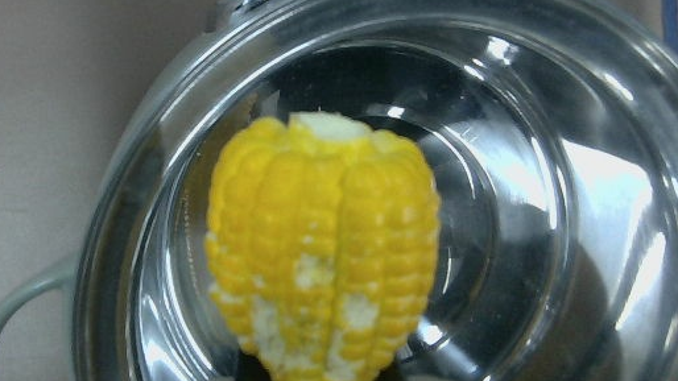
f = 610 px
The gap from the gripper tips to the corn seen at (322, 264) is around 46 mm.
